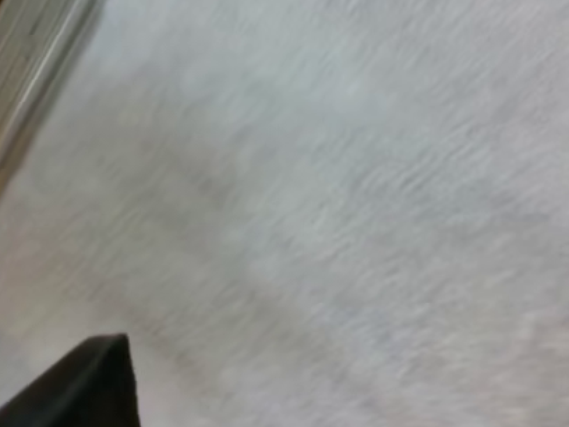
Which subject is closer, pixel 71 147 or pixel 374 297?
pixel 374 297

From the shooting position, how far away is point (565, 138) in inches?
13.97

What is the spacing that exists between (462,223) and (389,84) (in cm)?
8.1

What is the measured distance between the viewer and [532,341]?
346 millimetres

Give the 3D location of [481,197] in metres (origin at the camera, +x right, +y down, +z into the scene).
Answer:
(0.087, -0.007, 0.371)

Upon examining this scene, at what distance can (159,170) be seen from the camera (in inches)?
18.86

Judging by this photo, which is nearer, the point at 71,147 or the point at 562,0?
the point at 562,0

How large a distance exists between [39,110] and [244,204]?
17.1 centimetres

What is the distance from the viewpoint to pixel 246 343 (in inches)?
16.67

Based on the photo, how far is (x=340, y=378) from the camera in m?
0.39

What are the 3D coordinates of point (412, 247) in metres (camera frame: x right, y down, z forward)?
(0.058, 0.016, 0.384)

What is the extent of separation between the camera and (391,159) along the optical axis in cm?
39.9

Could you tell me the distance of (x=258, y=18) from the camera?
46.0 centimetres

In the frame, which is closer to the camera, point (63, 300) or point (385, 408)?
point (385, 408)

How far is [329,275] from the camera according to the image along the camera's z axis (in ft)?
1.33

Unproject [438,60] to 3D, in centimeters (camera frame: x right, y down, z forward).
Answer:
(7.2, -7.2, 39.6)

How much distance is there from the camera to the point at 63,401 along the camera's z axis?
0.304 feet

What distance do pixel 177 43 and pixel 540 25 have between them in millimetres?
211

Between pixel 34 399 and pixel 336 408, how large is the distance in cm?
30.8

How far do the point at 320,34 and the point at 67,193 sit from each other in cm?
18.5

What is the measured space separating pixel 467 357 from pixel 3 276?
0.991 feet
